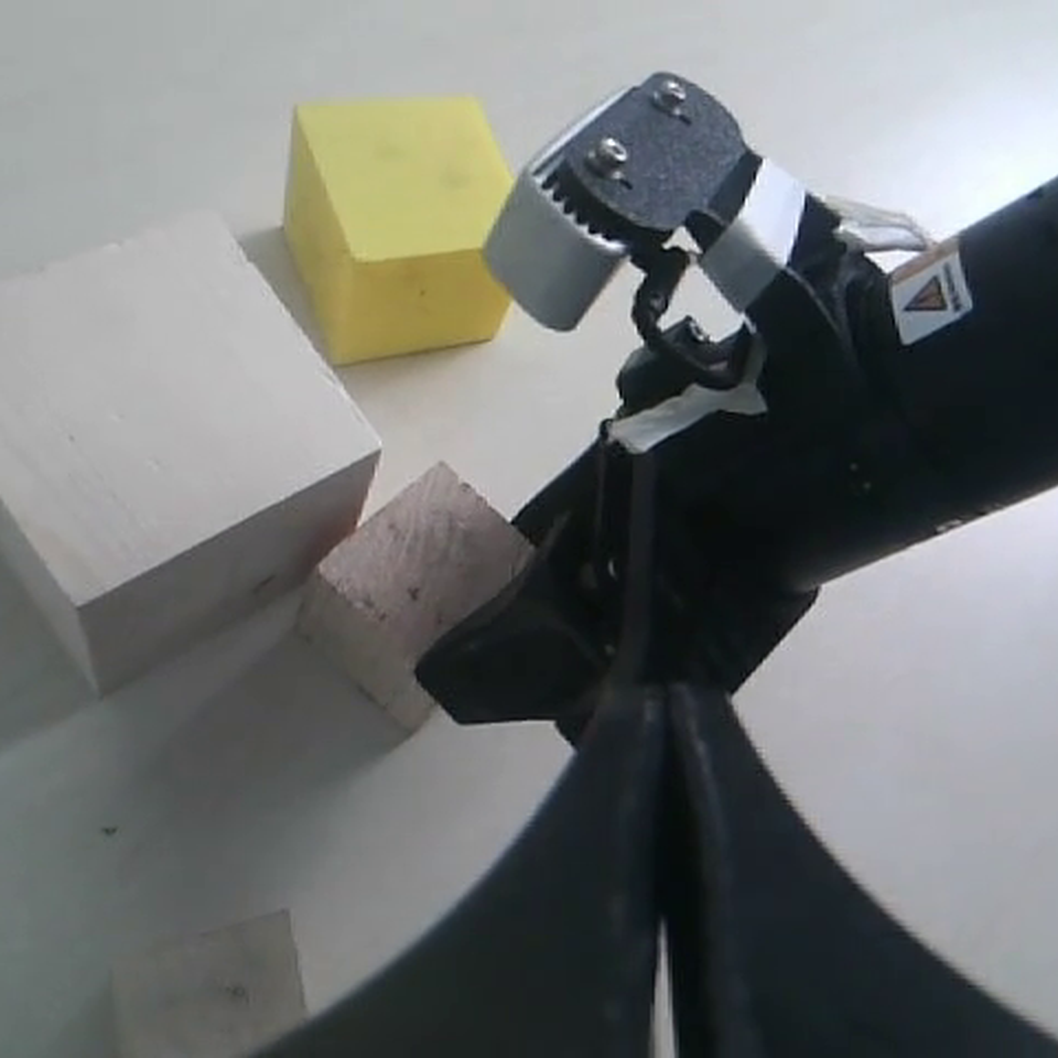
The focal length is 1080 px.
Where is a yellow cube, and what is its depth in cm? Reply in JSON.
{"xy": [397, 221], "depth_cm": 33.2}
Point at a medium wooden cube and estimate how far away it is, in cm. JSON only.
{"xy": [406, 583], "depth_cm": 29.3}
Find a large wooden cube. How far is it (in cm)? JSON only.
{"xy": [150, 441], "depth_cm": 25.5}
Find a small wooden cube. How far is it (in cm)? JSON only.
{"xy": [208, 979], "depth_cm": 24.9}
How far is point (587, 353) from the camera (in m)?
0.411
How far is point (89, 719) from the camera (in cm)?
29.7
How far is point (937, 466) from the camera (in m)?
0.210
